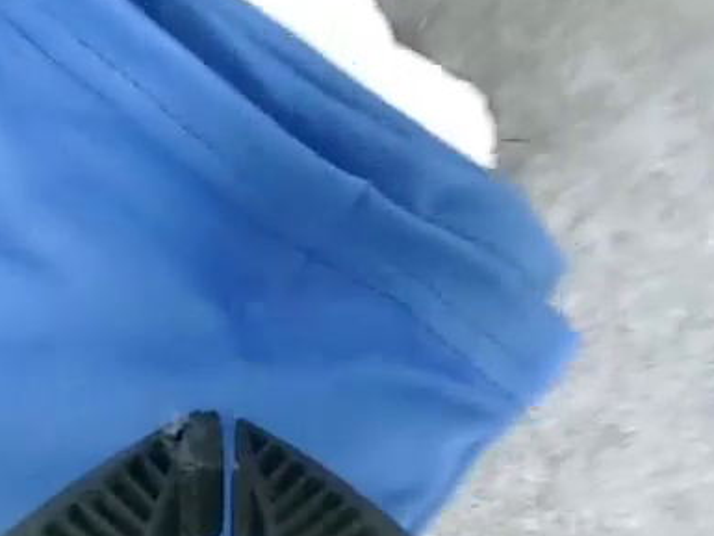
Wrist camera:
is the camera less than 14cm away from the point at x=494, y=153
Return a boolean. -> false
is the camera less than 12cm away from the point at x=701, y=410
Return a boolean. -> false
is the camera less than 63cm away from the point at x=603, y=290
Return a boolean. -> true
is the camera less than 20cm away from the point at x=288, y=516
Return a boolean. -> true
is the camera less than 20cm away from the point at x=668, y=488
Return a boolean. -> false
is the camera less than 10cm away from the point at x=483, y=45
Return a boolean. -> false
